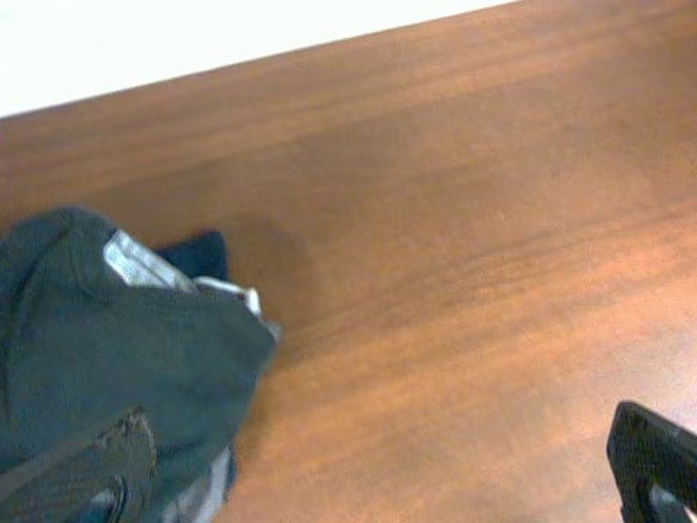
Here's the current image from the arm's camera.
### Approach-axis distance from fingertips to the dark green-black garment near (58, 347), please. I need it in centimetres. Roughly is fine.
About 21 centimetres.

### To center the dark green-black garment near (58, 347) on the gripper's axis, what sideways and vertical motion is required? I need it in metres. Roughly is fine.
Left 0.24 metres, down 0.14 metres.

